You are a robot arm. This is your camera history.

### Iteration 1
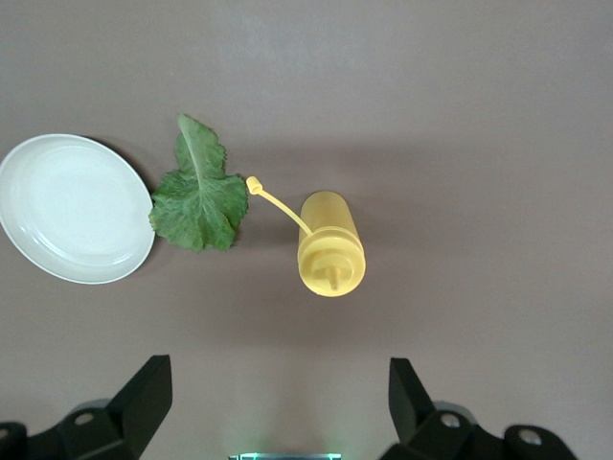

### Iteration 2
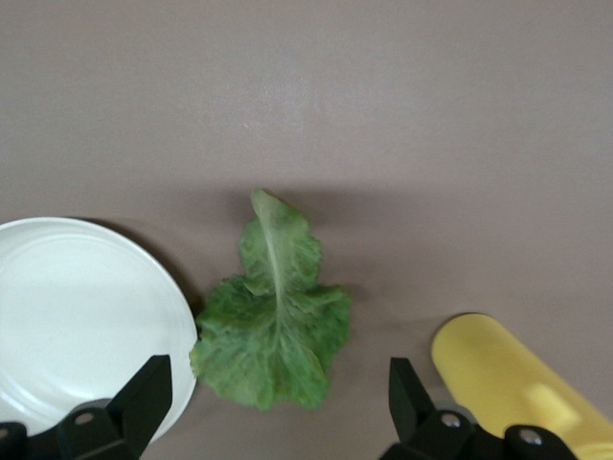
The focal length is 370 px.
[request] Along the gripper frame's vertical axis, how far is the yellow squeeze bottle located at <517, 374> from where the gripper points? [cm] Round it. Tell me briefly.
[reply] Approximately 3cm down.
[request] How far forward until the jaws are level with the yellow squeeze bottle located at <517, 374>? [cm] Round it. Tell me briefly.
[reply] Roughly 5cm.
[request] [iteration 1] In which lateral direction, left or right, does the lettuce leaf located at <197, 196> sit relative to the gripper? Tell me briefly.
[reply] Easy: left.
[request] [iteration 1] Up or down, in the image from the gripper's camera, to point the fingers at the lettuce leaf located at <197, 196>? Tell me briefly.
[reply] Up, in the camera frame.
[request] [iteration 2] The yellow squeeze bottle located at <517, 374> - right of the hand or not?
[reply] yes
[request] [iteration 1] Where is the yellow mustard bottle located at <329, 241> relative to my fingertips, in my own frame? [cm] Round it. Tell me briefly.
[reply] Estimate: 3cm right, 3cm up and 17cm forward.
